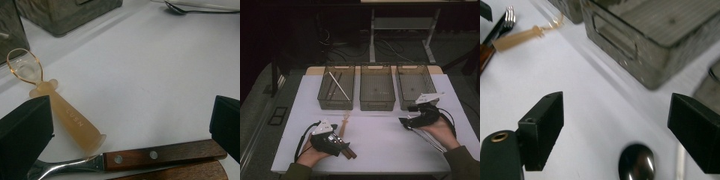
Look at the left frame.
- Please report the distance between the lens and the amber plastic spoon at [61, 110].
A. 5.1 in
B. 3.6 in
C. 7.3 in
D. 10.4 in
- A. 5.1 in
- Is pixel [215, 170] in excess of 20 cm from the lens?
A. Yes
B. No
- B. No
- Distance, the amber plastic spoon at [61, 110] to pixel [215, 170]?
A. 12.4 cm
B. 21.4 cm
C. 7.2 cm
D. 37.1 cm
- A. 12.4 cm
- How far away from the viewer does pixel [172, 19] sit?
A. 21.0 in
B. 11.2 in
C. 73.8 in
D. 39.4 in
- B. 11.2 in
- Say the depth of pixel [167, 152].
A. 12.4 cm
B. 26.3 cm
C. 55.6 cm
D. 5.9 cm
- A. 12.4 cm
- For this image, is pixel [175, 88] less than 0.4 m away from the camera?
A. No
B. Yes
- B. Yes
